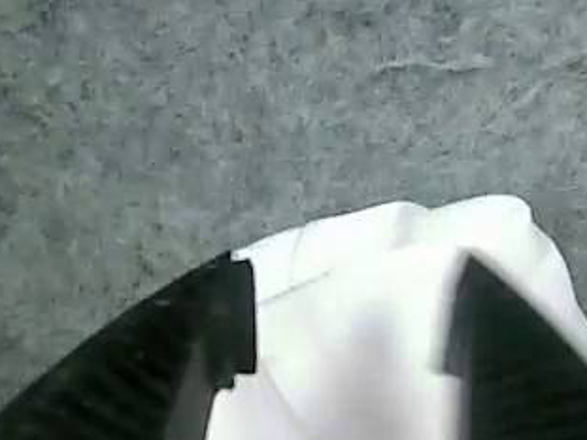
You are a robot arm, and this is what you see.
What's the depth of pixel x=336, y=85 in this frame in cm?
17.9 cm

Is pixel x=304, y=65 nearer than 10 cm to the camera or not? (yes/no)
no

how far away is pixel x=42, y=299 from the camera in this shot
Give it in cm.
18.7 cm

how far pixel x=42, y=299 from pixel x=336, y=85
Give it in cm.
7.8 cm

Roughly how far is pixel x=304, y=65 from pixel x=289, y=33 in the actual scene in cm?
0.7 cm

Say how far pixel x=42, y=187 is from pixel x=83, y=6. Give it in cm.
3.9 cm

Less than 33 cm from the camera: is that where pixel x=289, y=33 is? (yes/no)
yes

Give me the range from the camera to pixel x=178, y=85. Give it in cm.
17.6 cm

